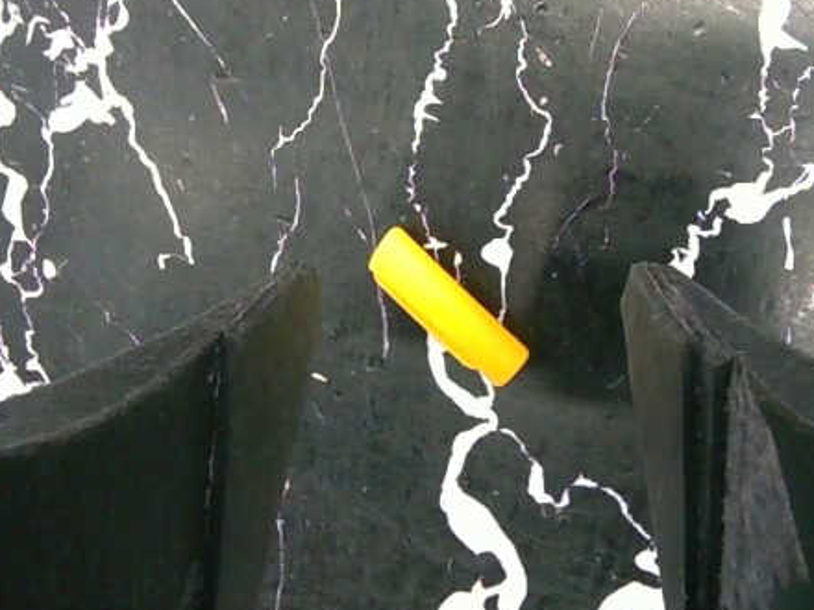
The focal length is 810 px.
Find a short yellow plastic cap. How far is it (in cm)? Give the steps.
Position in the image: (413, 280)
Opposite edges: (379, 247), (514, 376)
Size in pixels = sqrt((514 - 379)^2 + (376 - 247)^2) = 187 px
Actual size: about 4.2 cm
Distance from the camera = focal length * actual size / size in pixels = 810 * 4.2 / 187 = 18.2 cm
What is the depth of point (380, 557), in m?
0.20
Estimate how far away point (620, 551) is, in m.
0.19
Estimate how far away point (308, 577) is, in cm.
21.0
